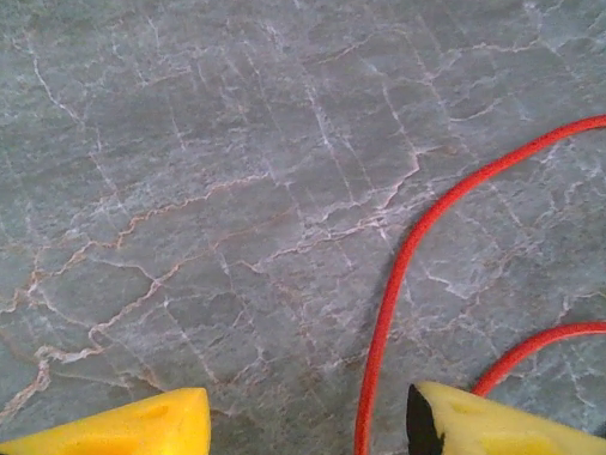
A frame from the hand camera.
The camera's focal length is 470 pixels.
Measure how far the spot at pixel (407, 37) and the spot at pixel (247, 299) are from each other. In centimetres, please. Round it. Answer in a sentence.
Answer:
The spot at pixel (407, 37) and the spot at pixel (247, 299) are 9 centimetres apart.
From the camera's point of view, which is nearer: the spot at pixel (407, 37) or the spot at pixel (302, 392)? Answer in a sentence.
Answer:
The spot at pixel (407, 37) and the spot at pixel (302, 392) differ in depth, and the closer of them is the spot at pixel (302, 392).
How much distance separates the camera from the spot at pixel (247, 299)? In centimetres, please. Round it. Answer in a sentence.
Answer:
From where the picture was taken, the spot at pixel (247, 299) is about 12 centimetres away.
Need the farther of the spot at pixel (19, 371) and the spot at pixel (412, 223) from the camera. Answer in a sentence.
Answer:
Of the spot at pixel (19, 371) and the spot at pixel (412, 223), the one farther from the camera is the spot at pixel (412, 223).
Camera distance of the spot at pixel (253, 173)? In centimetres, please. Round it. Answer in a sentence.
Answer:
The spot at pixel (253, 173) sits 12 centimetres from the camera.
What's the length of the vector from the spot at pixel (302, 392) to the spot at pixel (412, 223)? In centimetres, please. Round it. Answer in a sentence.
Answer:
The real-world distance between the spot at pixel (302, 392) and the spot at pixel (412, 223) is approximately 5 centimetres.
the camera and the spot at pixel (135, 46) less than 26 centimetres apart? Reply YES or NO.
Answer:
YES.
